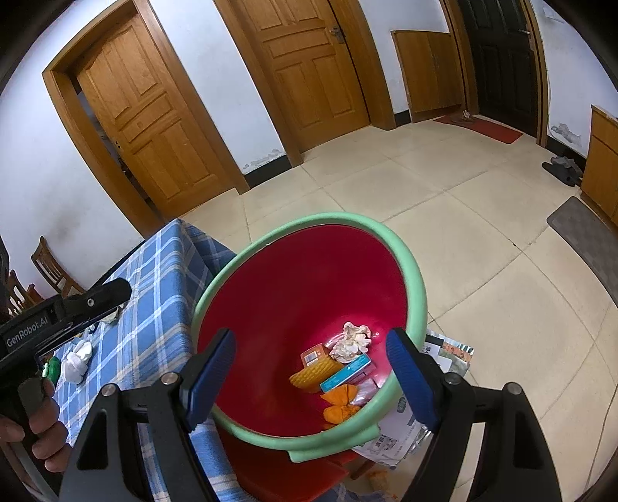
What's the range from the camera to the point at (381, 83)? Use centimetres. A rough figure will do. 139 centimetres
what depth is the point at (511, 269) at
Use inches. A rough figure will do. 25 inches
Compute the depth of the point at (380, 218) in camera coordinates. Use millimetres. 1023 millimetres
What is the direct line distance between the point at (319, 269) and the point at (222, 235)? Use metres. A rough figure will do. 1.23 metres
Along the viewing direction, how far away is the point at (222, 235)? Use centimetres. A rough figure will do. 140 centimetres
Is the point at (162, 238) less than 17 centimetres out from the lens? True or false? false
